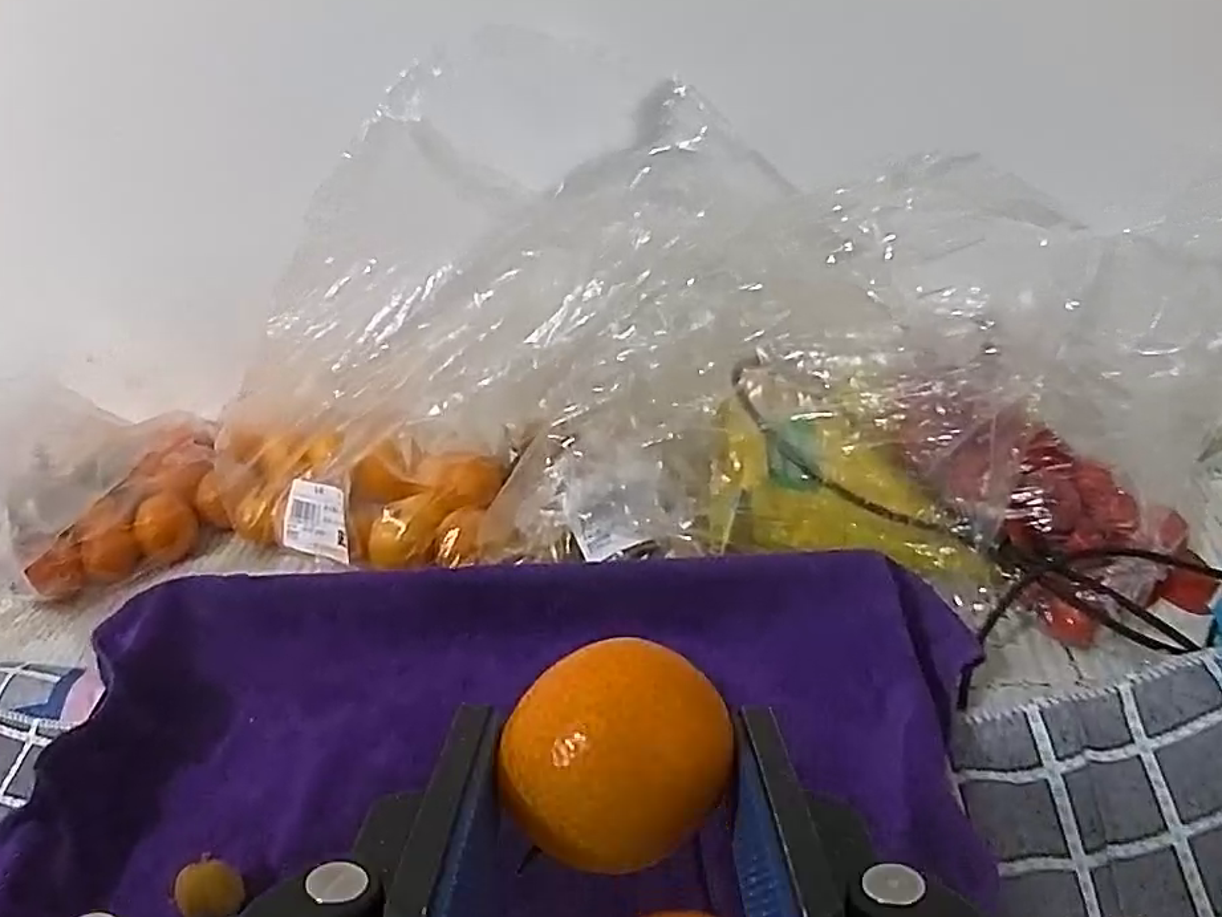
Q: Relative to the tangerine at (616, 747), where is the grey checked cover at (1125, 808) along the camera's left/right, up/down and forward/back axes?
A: right 7.1 inches, down 2.9 inches, forward 5.3 inches
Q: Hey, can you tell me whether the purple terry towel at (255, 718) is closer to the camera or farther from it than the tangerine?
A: farther
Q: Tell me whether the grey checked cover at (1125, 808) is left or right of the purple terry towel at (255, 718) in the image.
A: right
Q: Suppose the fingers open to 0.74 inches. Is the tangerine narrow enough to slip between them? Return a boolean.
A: false
